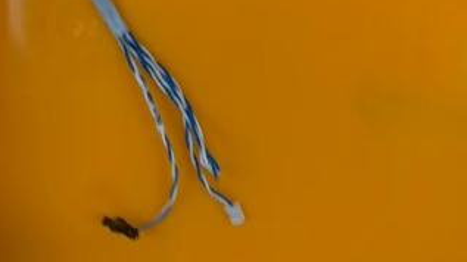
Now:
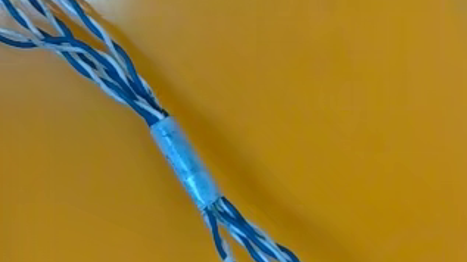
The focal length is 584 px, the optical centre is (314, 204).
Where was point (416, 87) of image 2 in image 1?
[329, 152]
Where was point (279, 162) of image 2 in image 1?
[250, 184]
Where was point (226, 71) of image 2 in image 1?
[228, 132]
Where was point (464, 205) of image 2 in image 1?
[349, 218]
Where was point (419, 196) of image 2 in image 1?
[325, 211]
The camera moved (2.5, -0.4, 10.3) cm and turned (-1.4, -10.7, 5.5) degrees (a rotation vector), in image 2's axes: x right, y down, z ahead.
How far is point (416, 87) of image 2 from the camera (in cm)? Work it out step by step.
In image 1: (329, 152)
Lens distortion: small
Corrected for the turn = (329, 152) rotated by (1.4, 10.7, -5.5) degrees = (434, 130)
Shift in y = 130 - 87 = 43 px
Pixels from centre = 130 - 204 = -74 px
Depth = (focal length * move down - pixels from centre * move ahead) / shift = (584 * (-0.4) - (-74) * 10.3) / 43 = (-233.6 - (-762.2)) / 43 = 528.6 / 43 = 12.3 cm
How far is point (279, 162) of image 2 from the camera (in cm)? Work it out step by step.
In image 1: (250, 184)
Lens distortion: small
Corrected for the turn = (250, 184) rotated by (1.4, 10.7, -5.5) degrees = (357, 171)
Shift in x = 357 - 279 = 78 px
Pixels from centre = 357 - 314 = 43 px
Depth = (focal length * move right - pixels from centre * move ahead) / shift = (584 * 2.5 - 43 * 10.3) / 78 = (1460 - 442.9) / 78 = 1017.1 / 78 = 13.0 cm
